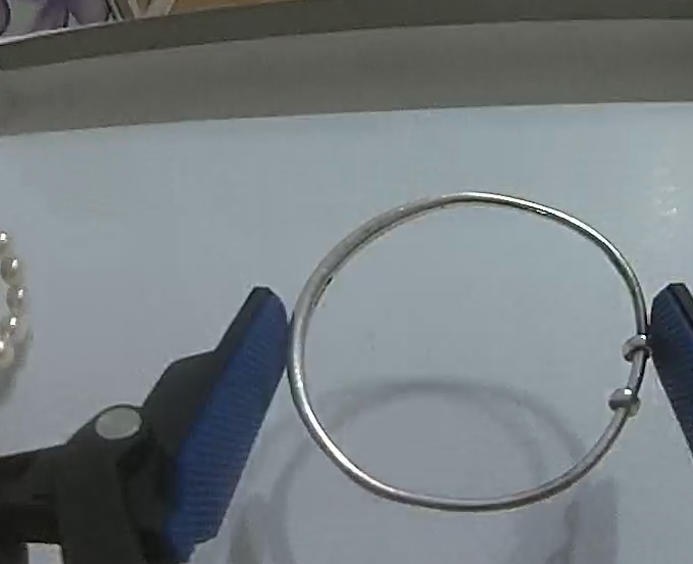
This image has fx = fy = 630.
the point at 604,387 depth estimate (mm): 143
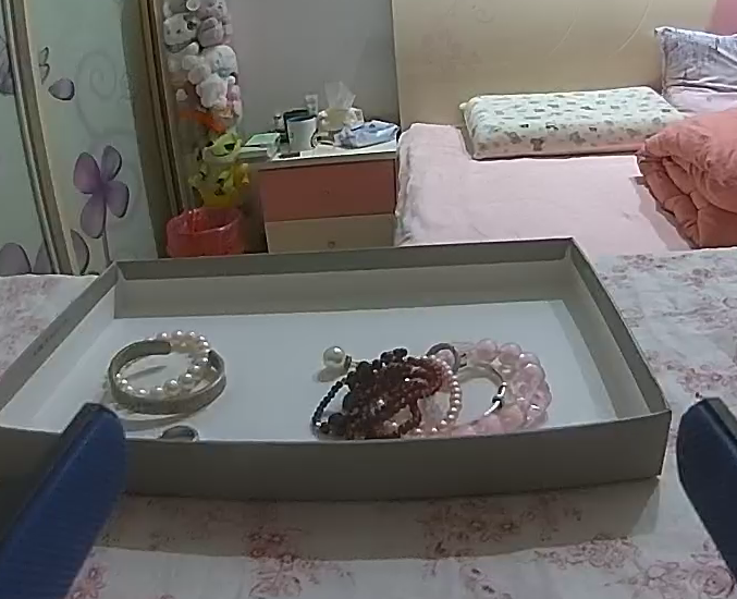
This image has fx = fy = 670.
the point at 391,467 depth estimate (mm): 262
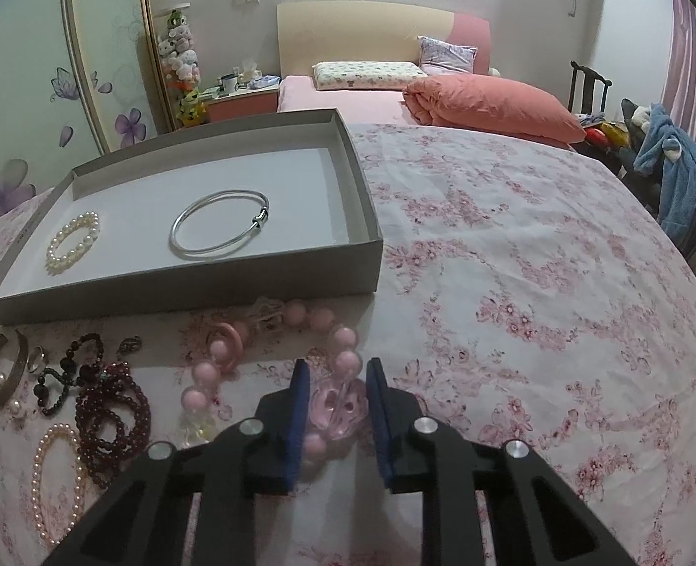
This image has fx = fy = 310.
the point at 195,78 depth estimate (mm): 1476
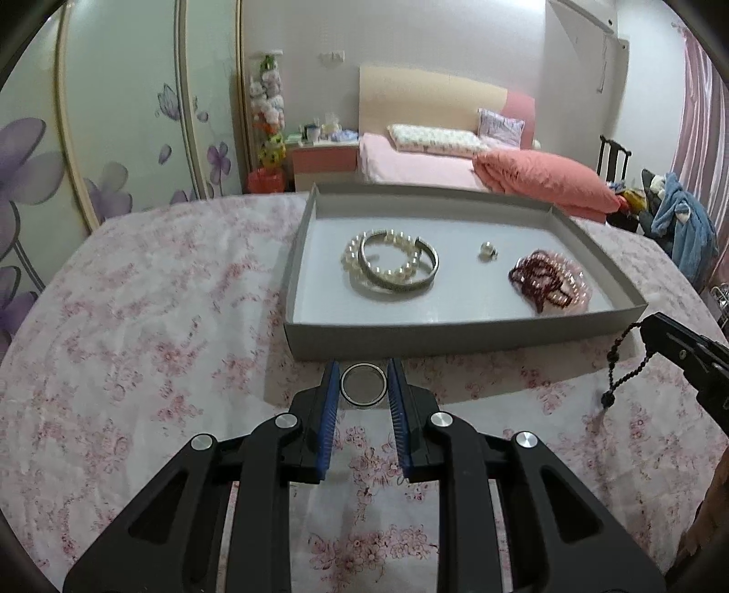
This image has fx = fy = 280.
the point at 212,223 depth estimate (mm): 295
